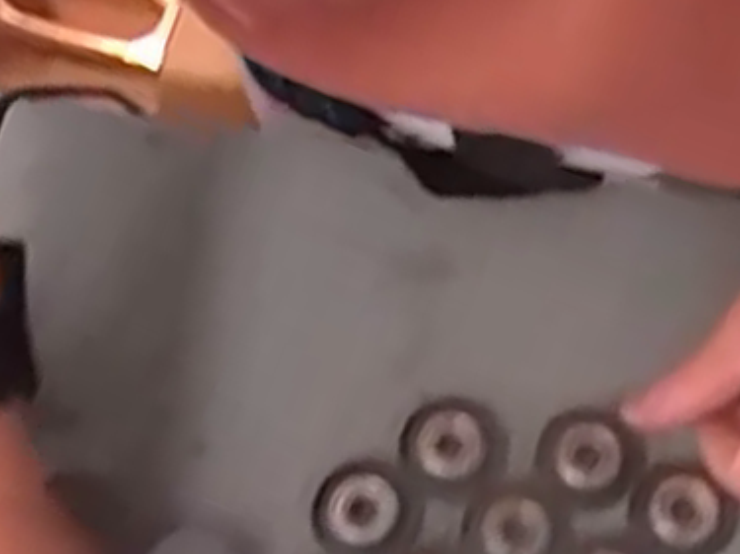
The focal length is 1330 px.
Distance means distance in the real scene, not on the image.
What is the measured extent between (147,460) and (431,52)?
207mm

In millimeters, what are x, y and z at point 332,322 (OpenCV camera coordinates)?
(-13, 16, 455)

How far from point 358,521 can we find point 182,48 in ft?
1.316

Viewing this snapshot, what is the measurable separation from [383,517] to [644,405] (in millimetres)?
90

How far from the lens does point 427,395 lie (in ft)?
1.438

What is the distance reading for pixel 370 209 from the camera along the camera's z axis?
1.540 feet

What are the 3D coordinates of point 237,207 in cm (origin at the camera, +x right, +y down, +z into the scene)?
(-4.7, -2.4, 47.7)

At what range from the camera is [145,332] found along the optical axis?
451mm

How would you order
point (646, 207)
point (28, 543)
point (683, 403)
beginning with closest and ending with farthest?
point (28, 543), point (683, 403), point (646, 207)

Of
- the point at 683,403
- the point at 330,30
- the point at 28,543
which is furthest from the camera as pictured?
the point at 683,403

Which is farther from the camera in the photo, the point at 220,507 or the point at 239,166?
the point at 239,166

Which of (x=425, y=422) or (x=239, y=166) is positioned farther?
(x=239, y=166)

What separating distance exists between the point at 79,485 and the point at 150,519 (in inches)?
0.99

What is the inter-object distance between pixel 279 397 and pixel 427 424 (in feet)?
0.172

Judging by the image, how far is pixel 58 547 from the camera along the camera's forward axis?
1.182 feet

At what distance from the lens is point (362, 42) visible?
28.2cm

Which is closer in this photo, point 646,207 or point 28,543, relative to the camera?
point 28,543

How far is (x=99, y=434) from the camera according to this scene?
1.417ft

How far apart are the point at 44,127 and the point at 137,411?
11.6 cm

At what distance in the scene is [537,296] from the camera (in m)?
0.447

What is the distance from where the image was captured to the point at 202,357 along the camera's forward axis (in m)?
0.450

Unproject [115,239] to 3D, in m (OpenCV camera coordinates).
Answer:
(-0.088, -0.013, 0.466)

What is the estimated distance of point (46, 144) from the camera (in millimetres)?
481
